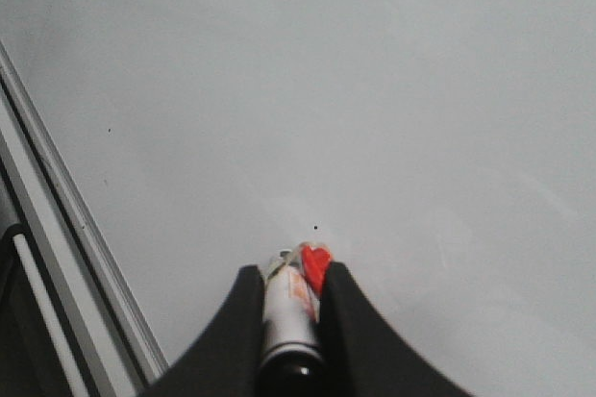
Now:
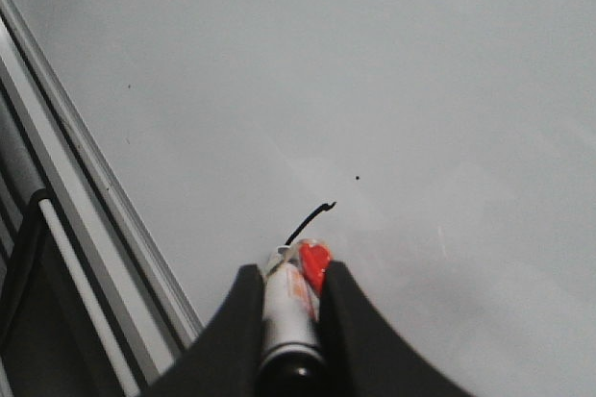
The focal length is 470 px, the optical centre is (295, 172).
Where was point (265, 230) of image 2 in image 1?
[231, 273]
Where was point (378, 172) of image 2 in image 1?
[333, 224]
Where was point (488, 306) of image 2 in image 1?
[425, 349]
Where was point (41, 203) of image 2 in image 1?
[15, 238]
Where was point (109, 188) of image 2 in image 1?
[84, 227]
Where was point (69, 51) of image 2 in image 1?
[54, 94]
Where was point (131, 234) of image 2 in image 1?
[103, 272]
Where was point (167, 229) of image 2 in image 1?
[139, 268]
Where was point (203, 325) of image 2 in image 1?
[168, 364]
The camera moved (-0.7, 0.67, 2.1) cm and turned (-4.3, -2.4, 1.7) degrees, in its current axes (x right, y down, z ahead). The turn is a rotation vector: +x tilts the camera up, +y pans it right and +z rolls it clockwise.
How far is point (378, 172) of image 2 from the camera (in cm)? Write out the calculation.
Match in image 1: (333, 224)
Lens distortion: small
Without the rotation = (333, 224) rotated by (4.3, 2.4, -1.7) degrees = (354, 187)
Parallax in x = 354 - 378 = -24 px
Pixels from centre = 354 - 295 = 59 px
Depth = (focal length · move right - pixels from centre · move ahead) / parallax = (470 · (-0.7) - 59 · 2.1) / (-24) = (-329 - 123.9) / (-24) = -452.9 / (-24) = 18.9 cm
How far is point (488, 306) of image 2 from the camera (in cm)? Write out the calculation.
Match in image 1: (425, 349)
Lens distortion: small
Without the rotation = (425, 349) rotated by (4.3, 2.4, -1.7) degrees = (448, 308)
Parallax in x = 448 - 488 = -40 px
Pixels from centre = 448 - 295 = 153 px
Depth = (focal length · move right - pixels from centre · move ahead) / parallax = (470 · (-0.7) - 153 · 2.1) / (-40) = (-329 - 321.3) / (-40) = -650.3 / (-40) = 16.3 cm
